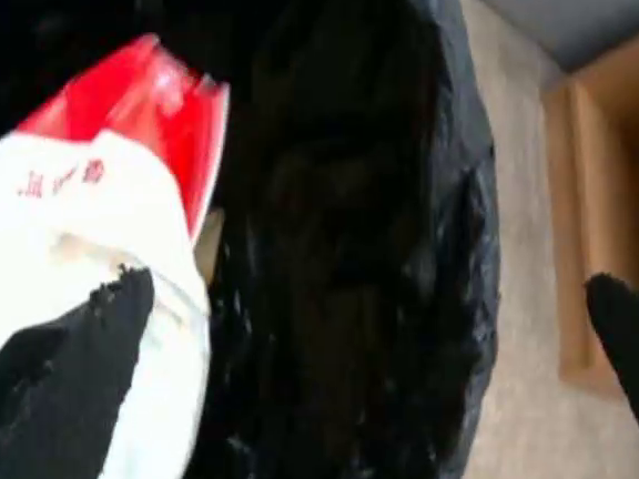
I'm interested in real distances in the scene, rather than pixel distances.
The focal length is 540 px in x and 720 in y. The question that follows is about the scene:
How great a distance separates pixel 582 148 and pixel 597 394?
308mm

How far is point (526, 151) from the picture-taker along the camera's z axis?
89.3 cm

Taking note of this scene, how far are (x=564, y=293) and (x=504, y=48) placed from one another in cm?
32.3

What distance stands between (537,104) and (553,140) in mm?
54

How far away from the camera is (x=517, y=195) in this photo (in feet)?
2.80

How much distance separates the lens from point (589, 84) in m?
0.93

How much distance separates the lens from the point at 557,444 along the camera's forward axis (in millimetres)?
784

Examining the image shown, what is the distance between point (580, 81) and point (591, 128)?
0.207ft

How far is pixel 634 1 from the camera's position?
2.929 feet

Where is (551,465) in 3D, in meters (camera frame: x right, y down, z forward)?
(0.340, 0.247, 0.765)

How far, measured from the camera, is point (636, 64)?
884 mm

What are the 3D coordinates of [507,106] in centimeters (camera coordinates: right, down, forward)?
(30.8, -16.2, 89.0)

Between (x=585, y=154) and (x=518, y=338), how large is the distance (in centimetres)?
28.4

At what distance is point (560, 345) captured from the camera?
0.84 metres

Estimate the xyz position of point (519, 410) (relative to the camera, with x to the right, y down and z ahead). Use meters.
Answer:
(0.283, 0.182, 0.746)

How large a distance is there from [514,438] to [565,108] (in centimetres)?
46.2

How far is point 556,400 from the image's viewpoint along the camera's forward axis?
0.80 m

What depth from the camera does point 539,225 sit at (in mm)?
872
